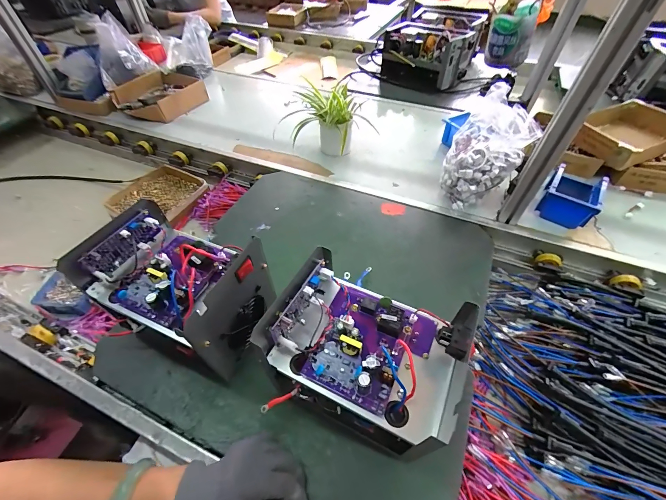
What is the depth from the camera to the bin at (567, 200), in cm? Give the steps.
Edge pixels: (544, 189), (602, 206)
Actual span across the view: about 13.7 cm
Span in the image = sqrt((602 - 544)^2 + (206 - 189)^2) = 60 px
Focal length: about 300 px
Distance from the camera = focal length * actual span / span in the image = 300 * 13.7 / 60 = 68.5 cm
